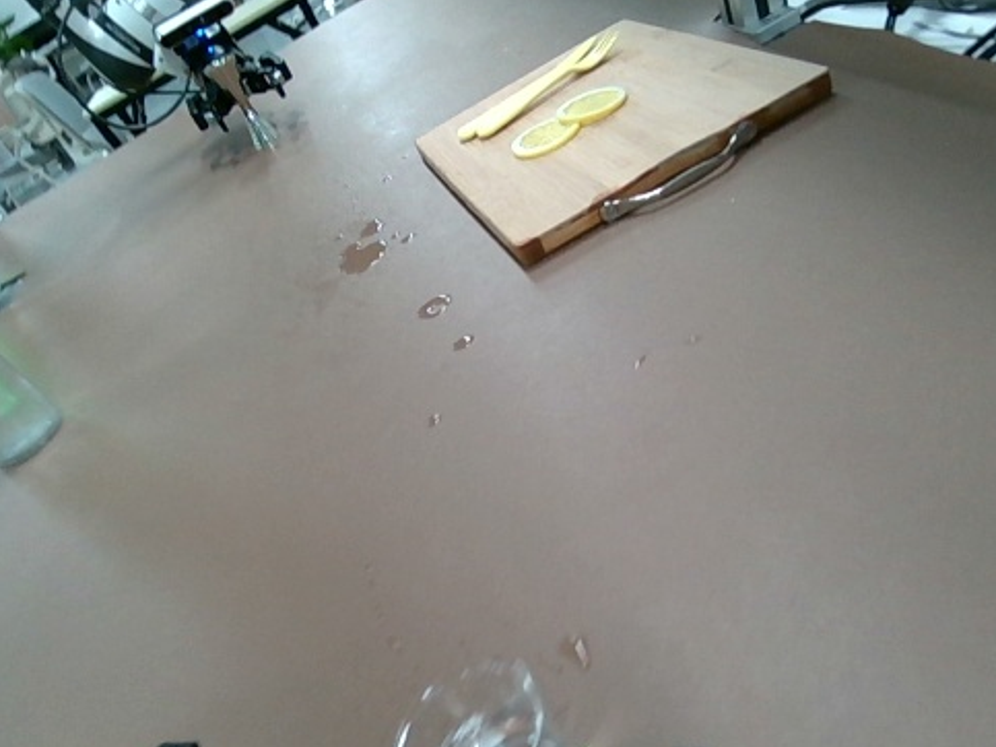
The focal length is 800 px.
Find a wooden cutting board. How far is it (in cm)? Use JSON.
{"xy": [693, 87], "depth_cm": 59.0}
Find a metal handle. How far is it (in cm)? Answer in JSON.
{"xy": [617, 207], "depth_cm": 52.7}
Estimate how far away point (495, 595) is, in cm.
34.5
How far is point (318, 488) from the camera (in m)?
0.462
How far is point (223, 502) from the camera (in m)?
0.497
